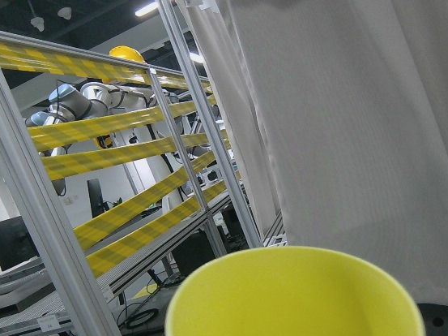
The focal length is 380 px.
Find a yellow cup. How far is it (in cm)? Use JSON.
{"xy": [289, 316], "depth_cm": 15.9}
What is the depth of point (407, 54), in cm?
78.1
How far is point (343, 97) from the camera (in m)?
0.881
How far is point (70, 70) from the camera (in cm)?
155.5
